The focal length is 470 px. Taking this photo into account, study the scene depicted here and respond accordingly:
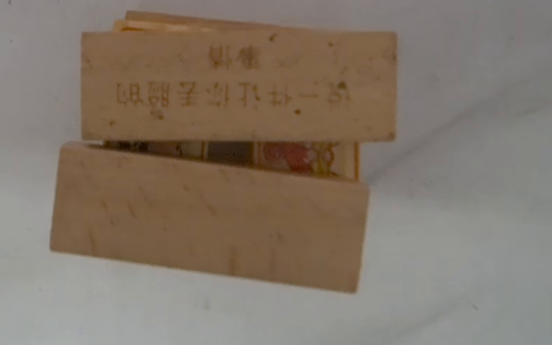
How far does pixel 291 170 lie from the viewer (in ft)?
0.397

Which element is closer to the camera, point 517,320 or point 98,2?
point 98,2

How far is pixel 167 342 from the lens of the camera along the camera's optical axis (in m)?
0.162

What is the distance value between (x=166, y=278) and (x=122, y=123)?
0.222ft

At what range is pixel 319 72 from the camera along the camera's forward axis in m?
0.115

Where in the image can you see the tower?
(222, 149)

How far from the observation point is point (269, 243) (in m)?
0.118

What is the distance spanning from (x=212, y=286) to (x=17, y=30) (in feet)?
0.337

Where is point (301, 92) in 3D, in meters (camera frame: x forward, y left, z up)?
(0.115, -0.005, 0.018)

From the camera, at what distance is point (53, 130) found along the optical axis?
5.68 inches

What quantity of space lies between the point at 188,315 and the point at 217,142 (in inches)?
2.64

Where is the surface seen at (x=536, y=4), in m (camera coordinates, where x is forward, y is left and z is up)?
(0.173, -0.081, 0.052)

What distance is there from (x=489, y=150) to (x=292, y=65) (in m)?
0.090

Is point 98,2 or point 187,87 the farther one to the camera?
point 98,2

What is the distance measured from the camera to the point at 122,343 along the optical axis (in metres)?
0.159

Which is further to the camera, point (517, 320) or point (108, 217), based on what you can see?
point (517, 320)

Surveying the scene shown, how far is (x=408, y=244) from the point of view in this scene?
17.5 cm

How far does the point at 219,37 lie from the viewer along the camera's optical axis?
4.31 inches
